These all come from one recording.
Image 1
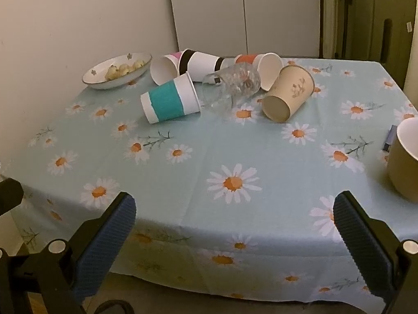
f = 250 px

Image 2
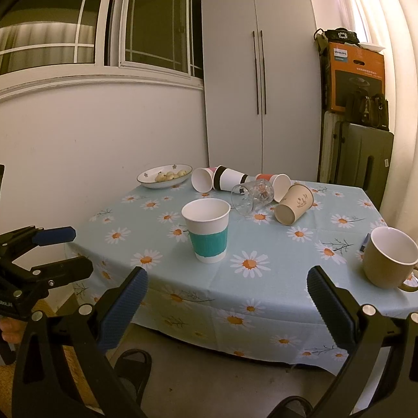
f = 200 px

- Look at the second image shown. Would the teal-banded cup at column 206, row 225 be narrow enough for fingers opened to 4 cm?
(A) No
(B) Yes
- A
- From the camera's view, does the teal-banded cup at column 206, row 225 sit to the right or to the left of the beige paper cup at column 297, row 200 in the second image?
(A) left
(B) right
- A
